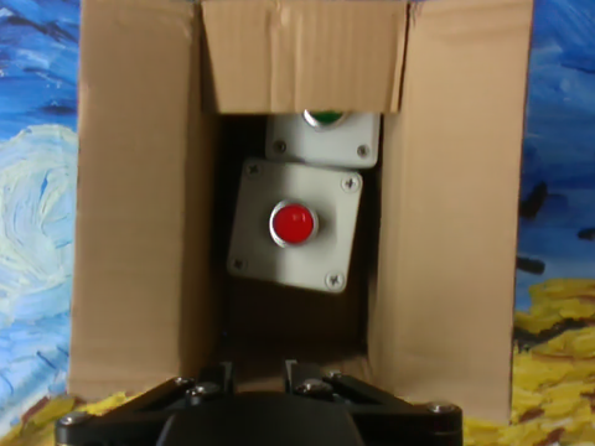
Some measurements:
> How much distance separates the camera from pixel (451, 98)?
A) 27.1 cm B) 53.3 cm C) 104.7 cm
A)
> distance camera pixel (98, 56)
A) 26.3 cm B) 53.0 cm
A)
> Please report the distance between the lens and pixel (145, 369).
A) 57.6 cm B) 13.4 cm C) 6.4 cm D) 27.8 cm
D)
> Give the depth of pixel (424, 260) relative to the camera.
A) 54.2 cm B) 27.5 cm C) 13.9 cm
B)
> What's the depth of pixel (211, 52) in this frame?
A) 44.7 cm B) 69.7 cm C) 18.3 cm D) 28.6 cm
D)
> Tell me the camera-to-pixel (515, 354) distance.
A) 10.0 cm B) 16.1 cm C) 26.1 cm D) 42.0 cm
D)
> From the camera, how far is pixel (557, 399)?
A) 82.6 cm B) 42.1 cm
B)
